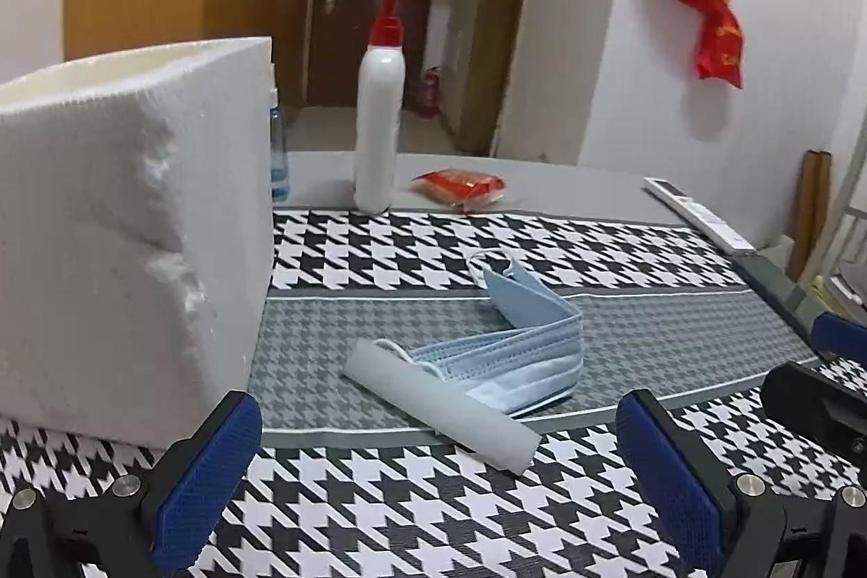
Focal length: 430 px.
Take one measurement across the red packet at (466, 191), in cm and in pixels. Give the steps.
Real span: about 10.1 cm
Edge pixels: (408, 185), (503, 195)
Span in pixels = sqrt((503 - 408)^2 + (195 - 185)^2) = 96 px
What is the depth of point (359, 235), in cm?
35.0
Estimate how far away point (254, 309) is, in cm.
22.5
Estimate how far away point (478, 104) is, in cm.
273.7
